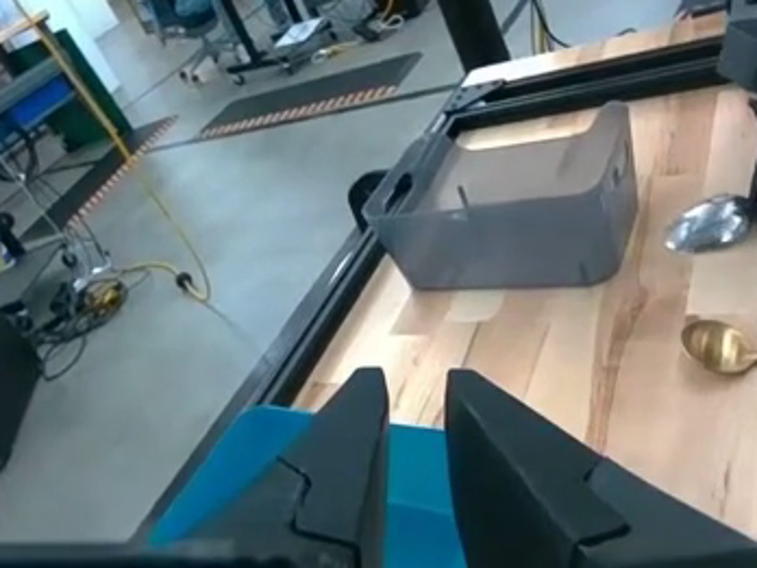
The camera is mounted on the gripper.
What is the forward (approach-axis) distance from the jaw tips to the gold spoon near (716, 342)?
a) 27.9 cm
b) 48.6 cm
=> a)
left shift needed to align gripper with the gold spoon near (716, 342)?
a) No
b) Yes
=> a)
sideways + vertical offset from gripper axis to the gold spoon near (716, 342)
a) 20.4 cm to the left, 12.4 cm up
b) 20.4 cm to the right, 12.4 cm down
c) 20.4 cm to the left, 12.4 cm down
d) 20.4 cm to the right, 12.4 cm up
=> b)
